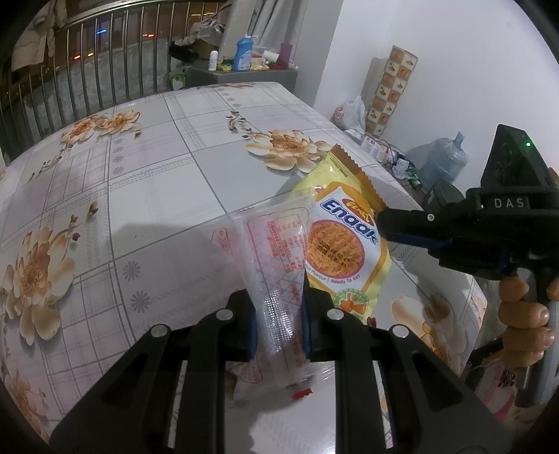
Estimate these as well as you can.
Using depth, how far is the spot at pixel (123, 284) from the table at (157, 181), in cm? Answer: 10.2
Quick one: depth of the yellow Enaak noodle packet at (345, 240), in cm? Answer: 12.9
Give the depth of the spot at pixel (123, 284) relative to the camera. Measure in cm. Answer: 10.9
how far away is the small grey cabinet at (241, 77) from the yellow Enaak noodle packet at (345, 240)
Measure in cm. Answer: 99.4
